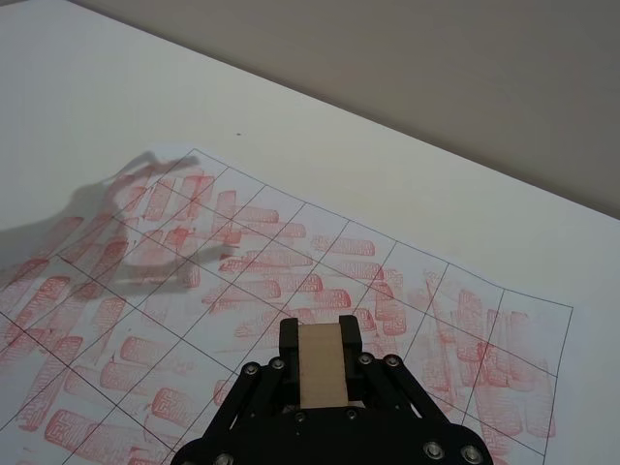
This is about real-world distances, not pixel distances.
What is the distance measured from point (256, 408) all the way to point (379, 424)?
0.132 ft

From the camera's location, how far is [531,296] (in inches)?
8.24

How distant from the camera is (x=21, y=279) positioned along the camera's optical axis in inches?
8.21

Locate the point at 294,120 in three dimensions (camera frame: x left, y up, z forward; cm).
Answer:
(1.4, 8.8, 29.9)

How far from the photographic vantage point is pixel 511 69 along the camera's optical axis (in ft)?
0.81

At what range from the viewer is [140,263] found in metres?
0.21

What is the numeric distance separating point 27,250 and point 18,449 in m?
0.11

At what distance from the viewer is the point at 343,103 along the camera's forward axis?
33.3 cm

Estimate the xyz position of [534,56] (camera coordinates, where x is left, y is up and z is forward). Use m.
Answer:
(-0.139, 0.110, 0.235)

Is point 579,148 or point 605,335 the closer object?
point 605,335

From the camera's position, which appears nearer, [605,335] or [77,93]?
[605,335]

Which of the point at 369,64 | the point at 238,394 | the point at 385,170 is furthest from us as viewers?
the point at 369,64

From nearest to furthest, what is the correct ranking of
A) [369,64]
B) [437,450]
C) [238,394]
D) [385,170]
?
1. [437,450]
2. [238,394]
3. [385,170]
4. [369,64]

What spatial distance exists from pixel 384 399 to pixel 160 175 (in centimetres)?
20.4

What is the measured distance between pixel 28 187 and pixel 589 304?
0.35m

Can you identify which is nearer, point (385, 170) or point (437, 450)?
point (437, 450)

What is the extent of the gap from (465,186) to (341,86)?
0.14 meters

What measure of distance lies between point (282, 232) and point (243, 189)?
45mm

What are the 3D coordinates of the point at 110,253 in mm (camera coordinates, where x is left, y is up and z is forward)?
(116, -12, 219)

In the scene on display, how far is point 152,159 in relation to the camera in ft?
0.87

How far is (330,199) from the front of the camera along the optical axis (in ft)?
0.81

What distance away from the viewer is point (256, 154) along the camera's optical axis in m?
0.27

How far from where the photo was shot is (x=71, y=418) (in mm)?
167
